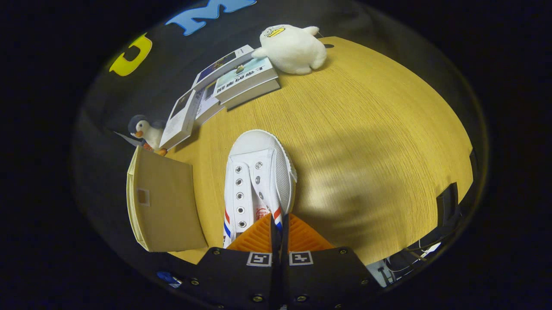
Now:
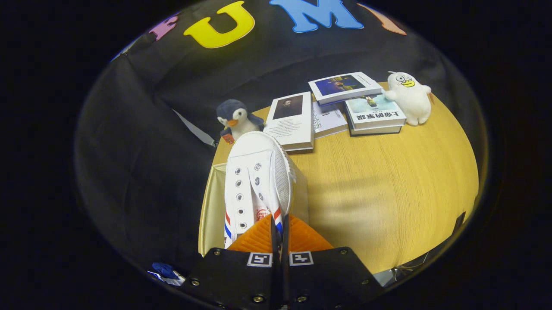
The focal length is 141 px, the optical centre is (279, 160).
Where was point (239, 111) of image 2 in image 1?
[140, 123]
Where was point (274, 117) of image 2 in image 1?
[171, 117]
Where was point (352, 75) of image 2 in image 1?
[235, 51]
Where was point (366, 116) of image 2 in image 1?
[226, 85]
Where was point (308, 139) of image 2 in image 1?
[181, 128]
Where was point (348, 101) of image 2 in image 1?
[219, 78]
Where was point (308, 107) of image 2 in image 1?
[190, 98]
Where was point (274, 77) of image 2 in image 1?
[180, 78]
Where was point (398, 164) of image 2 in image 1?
[274, 124]
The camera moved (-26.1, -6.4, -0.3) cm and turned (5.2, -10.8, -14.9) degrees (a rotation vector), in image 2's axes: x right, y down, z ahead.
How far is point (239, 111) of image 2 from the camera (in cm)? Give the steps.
Same point in image 1: (140, 123)
Lens distortion: too large to triangulate
Depth by eye ≈ 41.9 cm
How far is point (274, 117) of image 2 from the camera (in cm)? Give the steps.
Same point in image 1: (171, 117)
Lens distortion: too large to triangulate
Depth by eye ≈ 50.3 cm
